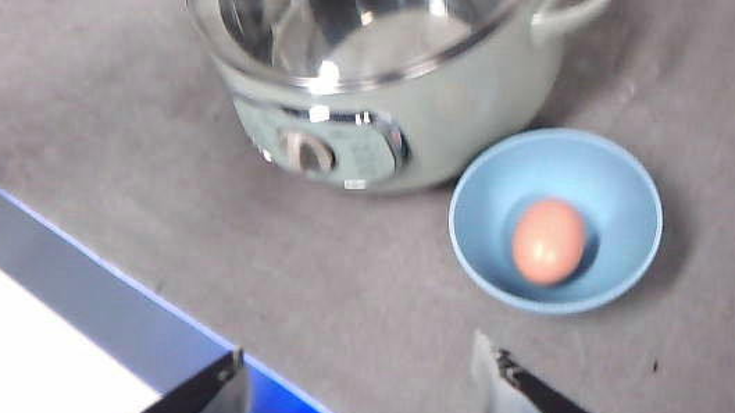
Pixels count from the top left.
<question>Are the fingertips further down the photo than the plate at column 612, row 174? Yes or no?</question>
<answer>yes</answer>
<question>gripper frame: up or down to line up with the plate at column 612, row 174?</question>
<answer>down</answer>
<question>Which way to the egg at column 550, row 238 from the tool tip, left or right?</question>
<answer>right</answer>
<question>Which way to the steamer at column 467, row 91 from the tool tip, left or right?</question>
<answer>right</answer>
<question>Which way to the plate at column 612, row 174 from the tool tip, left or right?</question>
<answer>right</answer>
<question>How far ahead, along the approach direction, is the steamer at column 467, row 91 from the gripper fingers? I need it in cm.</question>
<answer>25.4</answer>
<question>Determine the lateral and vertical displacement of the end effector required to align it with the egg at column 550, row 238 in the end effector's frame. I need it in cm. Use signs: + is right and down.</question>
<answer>(11.3, 6.3)</answer>
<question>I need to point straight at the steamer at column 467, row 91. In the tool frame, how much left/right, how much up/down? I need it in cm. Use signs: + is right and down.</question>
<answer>(5.9, -2.3)</answer>
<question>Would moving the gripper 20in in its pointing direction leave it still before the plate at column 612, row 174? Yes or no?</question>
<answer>no</answer>
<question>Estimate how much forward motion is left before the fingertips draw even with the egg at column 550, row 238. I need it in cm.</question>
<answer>24.1</answer>
